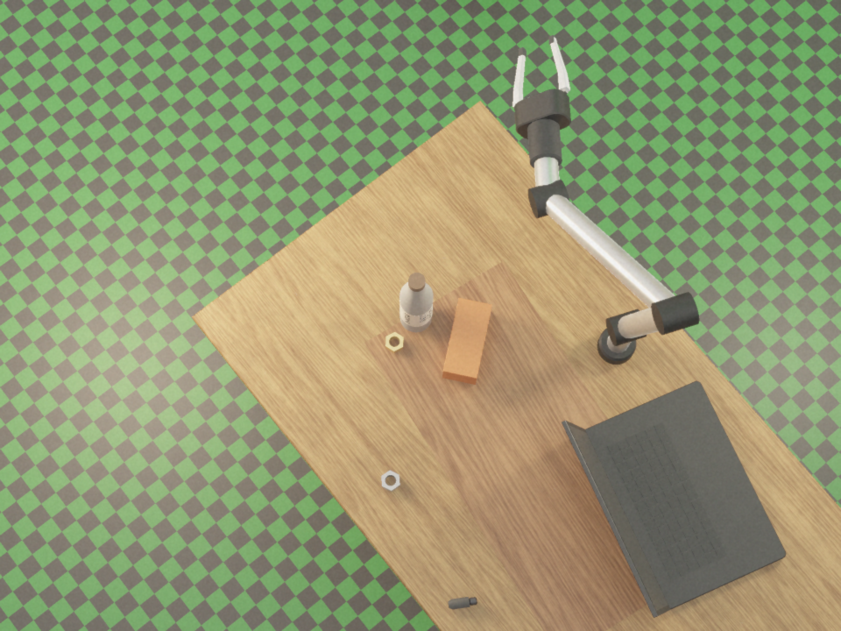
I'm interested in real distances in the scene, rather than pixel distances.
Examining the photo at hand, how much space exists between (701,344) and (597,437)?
86.0cm

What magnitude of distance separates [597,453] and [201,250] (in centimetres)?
125.8

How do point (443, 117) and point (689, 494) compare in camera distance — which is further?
point (443, 117)

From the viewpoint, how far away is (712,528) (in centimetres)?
259.2

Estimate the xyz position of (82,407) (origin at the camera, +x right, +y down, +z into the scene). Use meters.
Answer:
(-0.784, 0.215, 3.357)

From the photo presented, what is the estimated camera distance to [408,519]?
8.548ft

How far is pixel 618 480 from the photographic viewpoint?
2.62 meters

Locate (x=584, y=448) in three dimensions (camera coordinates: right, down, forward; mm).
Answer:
(284, 229, 2496)

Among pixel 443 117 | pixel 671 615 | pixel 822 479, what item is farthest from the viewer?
pixel 443 117

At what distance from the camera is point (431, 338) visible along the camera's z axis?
106.16 inches

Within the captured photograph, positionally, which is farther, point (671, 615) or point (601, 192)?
point (601, 192)

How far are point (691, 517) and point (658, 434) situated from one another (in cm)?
16.1

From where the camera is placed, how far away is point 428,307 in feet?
8.43

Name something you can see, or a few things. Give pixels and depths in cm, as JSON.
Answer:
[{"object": "box", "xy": [467, 341], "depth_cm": 264.0}]

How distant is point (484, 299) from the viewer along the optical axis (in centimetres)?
271.8

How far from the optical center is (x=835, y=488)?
3.32 metres

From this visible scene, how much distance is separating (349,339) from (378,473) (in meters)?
0.26

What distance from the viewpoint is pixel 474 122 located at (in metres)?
2.81
